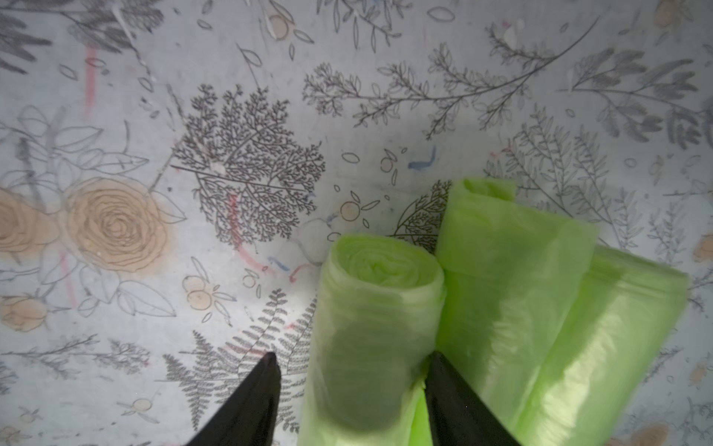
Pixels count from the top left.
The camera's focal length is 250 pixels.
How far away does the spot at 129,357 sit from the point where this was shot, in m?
0.123
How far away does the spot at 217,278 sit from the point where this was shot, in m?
0.118
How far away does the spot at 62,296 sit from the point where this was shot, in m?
0.111
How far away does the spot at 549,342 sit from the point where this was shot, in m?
0.092
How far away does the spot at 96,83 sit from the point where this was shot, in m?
0.092
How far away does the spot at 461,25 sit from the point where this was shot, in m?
0.103
